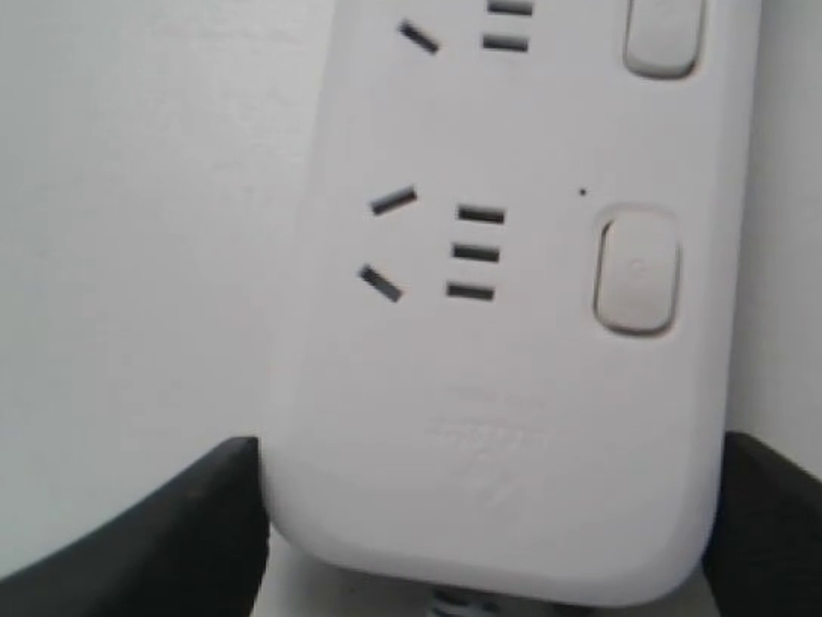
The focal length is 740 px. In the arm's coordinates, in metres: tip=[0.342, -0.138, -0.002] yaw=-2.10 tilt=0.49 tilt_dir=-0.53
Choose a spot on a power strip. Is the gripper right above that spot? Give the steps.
Power strip: at (502, 375)
Going straight down, the gripper lands at: (491, 518)
Error right in the image ~ 0.001 m
Error up in the image ~ 0.022 m
Image right, in the arm's axes = (cos(yaw), sin(yaw)) = (cos(-2.10), sin(-2.10)) = (-0.505, -0.863)
Image up, in the arm's axes = (-sin(yaw), cos(yaw)) = (0.863, -0.505)
Move = error right * image right + error up * image up = 0.001 * (-0.505, -0.863) + 0.022 * (0.863, -0.505) = (0.018, -0.012) m
New position = tip + move = (0.342, -0.138) + (0.018, -0.012) = (0.360, -0.150) m
Length of the move = sqrt(0.018**2 + (-0.012)**2) = 0.022 m
Lined up (within 0.02 m)? 0.022 >= 0.02, so no
